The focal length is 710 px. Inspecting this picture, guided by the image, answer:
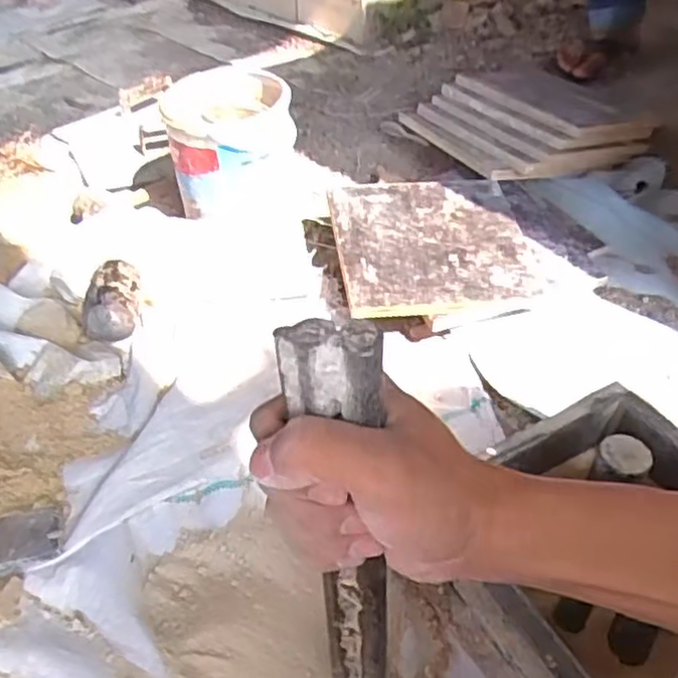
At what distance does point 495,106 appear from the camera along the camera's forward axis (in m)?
1.064

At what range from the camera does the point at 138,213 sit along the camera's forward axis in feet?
3.228

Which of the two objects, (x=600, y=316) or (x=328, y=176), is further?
(x=328, y=176)

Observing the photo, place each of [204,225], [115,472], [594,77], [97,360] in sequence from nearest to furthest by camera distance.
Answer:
[115,472] → [97,360] → [204,225] → [594,77]

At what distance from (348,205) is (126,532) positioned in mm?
489

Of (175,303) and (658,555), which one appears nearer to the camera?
(658,555)

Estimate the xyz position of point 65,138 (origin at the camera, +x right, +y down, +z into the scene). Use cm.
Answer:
(-45.1, -33.2, 117.5)

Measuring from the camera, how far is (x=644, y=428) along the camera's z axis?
635mm

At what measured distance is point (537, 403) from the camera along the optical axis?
79.2cm

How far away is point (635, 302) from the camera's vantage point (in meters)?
0.898

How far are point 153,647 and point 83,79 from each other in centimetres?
109.8

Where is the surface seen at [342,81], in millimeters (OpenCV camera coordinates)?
(7, -481, 1331)

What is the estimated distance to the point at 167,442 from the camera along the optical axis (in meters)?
0.740

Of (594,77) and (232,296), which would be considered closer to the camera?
(232,296)

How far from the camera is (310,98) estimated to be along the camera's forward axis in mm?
1302

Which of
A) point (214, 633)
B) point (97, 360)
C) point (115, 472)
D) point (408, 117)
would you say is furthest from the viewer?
point (408, 117)

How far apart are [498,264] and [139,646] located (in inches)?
22.91

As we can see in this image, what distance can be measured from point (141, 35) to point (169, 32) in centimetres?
6.0

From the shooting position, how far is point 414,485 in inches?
9.45

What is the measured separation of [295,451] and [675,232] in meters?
0.912

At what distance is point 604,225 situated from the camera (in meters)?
0.991

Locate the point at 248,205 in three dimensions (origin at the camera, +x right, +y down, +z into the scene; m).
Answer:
(-0.122, -0.181, 0.966)

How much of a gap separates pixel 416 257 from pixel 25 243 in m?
0.546
